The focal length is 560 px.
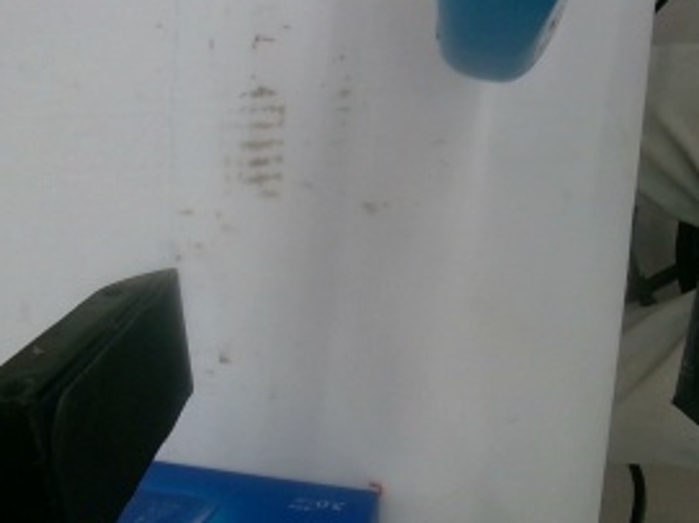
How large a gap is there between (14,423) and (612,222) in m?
0.342

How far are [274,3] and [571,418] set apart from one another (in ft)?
1.075

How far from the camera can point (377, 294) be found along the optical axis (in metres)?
0.366

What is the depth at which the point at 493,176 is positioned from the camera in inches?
13.71

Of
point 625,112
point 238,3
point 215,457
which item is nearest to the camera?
point 625,112

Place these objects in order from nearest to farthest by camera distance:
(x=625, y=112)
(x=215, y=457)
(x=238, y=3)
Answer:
(x=625, y=112)
(x=238, y=3)
(x=215, y=457)

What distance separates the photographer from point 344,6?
358 mm

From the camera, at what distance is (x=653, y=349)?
1.570 feet

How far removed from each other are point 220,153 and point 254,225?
53 millimetres

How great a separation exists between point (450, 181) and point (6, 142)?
1.021 feet

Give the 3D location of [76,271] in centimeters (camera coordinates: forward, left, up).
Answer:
(40.4, 19.2, -0.8)

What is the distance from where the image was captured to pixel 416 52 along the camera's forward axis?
352 millimetres

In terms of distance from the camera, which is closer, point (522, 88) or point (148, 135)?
point (522, 88)

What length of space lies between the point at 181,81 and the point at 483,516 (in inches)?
13.87

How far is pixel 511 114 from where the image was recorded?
0.344 m

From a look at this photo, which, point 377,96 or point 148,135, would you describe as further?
point 148,135

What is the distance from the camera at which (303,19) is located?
363 mm

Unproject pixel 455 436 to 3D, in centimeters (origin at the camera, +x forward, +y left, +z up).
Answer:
(36.3, -7.0, -11.6)

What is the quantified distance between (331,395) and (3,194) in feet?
0.896

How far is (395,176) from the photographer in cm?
35.9

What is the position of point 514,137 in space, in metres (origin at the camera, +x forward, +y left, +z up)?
(0.345, -0.103, 0.077)

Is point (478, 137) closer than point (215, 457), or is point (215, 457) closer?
point (478, 137)

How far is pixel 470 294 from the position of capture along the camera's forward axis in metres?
0.355
